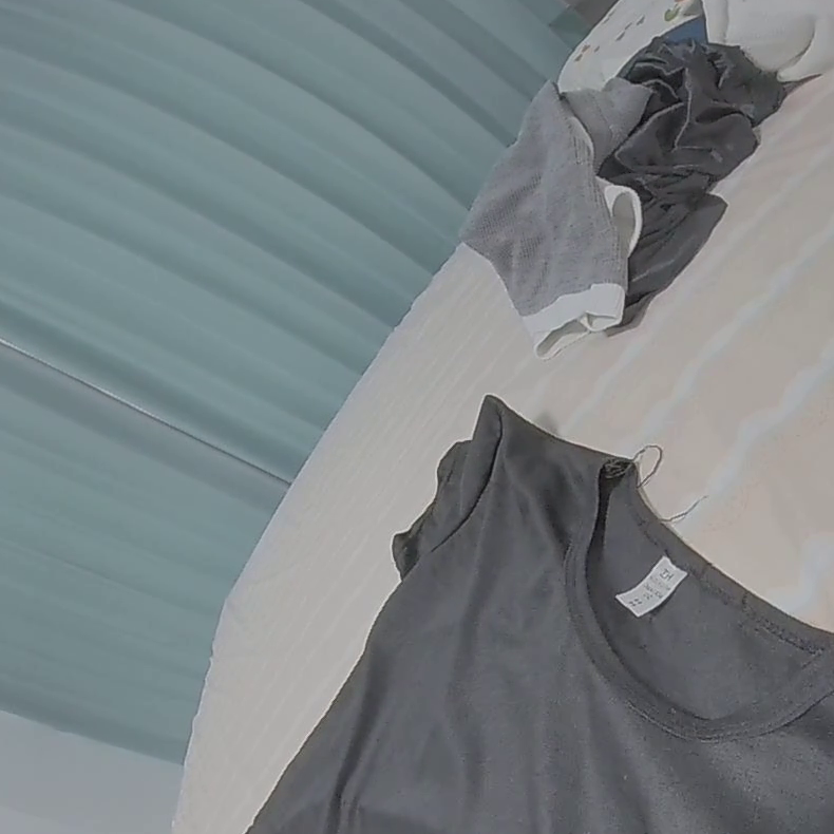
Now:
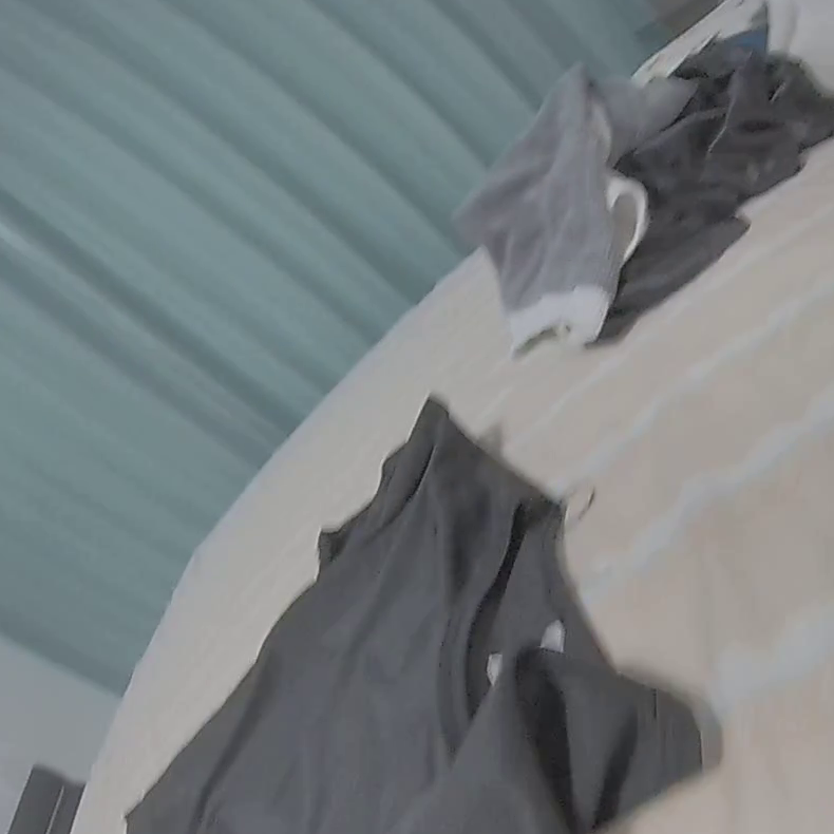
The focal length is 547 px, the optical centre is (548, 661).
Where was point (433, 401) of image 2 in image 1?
[491, 400]
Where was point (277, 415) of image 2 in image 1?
[280, 458]
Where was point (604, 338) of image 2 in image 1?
[624, 323]
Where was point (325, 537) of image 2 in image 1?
[399, 542]
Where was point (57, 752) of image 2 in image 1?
[121, 827]
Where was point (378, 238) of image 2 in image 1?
[345, 269]
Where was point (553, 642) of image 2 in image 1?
[667, 568]
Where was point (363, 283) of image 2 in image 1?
[340, 315]
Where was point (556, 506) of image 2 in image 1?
[631, 465]
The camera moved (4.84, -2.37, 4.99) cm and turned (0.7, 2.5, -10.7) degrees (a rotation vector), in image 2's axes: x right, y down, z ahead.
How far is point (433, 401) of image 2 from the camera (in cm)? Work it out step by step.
Match in image 1: (491, 400)
Lens distortion: too large to triangulate
Depth: about 31.2 cm
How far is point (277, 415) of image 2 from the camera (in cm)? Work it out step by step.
Match in image 1: (280, 458)
Lens distortion: too large to triangulate
Depth: about 148.9 cm
